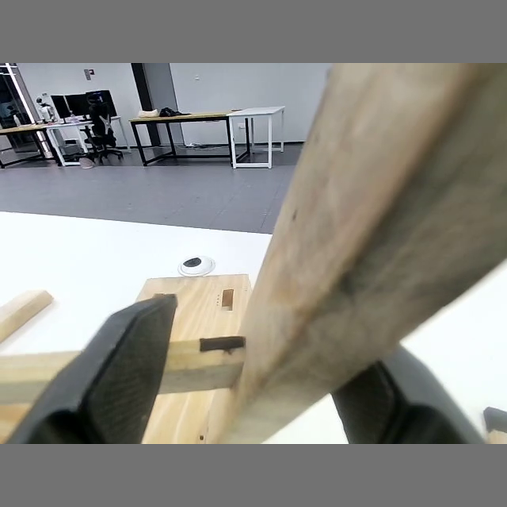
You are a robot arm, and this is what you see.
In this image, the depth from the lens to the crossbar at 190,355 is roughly 0.085 m.
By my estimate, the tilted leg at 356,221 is 0.042 m from the camera.
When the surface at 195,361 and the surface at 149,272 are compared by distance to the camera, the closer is the surface at 195,361.
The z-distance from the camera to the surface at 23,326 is 0.289 m.
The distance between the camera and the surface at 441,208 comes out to 0.036 m.
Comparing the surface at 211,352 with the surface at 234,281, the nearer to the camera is the surface at 211,352.
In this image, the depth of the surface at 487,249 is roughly 0.039 m.
